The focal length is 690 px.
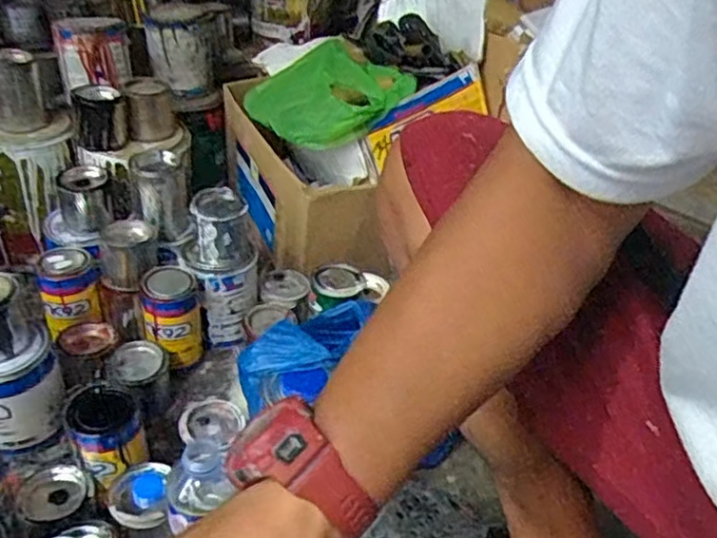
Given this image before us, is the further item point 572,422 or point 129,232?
point 129,232

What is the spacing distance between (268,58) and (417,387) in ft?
3.285

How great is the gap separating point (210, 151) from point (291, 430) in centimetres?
89.6

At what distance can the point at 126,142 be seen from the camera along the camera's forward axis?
3.250 ft

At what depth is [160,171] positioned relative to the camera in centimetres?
90.7

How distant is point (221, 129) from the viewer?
114.0 cm

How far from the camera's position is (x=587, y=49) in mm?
311

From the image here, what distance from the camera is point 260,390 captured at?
666 millimetres

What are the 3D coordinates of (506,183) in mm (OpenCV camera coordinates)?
(77, -44, 358)

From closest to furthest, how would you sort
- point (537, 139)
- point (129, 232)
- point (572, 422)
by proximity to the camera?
point (537, 139), point (572, 422), point (129, 232)

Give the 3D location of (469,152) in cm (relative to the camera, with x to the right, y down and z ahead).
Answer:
(8.1, -8.5, 50.4)

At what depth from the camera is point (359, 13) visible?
150.5 centimetres

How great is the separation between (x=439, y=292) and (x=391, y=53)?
781mm

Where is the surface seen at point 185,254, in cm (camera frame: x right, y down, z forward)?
(-23.1, -2.0, 92.2)

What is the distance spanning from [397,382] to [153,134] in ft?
2.598

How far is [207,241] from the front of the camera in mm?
890

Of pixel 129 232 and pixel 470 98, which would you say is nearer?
pixel 129 232

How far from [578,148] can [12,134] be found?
3.059ft

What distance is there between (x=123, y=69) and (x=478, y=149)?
755 millimetres

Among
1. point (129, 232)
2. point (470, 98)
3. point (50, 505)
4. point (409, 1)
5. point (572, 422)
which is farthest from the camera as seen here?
point (409, 1)

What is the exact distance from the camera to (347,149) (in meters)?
0.975

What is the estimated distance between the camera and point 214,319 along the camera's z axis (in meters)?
0.947

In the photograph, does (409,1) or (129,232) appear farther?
(409,1)
